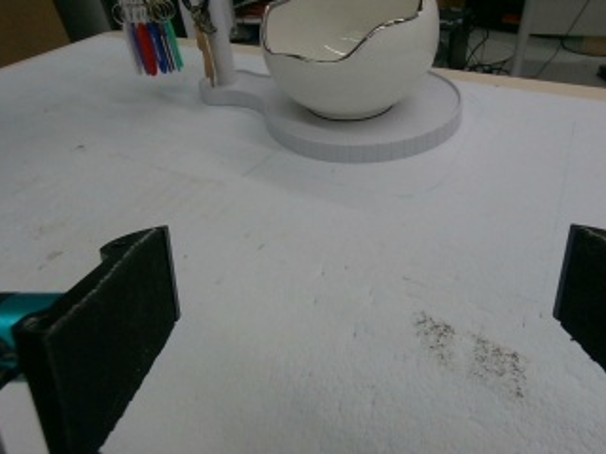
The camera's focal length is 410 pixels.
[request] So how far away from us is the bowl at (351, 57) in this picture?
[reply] Looks like 263 mm.
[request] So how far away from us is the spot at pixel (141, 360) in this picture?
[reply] Looks like 78 mm.
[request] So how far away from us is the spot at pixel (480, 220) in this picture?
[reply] Looks like 240 mm.
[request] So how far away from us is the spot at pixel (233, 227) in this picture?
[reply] Looks like 257 mm.
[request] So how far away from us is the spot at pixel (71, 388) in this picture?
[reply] Looks like 60 mm.
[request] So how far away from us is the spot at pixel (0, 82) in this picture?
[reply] Looks like 519 mm.
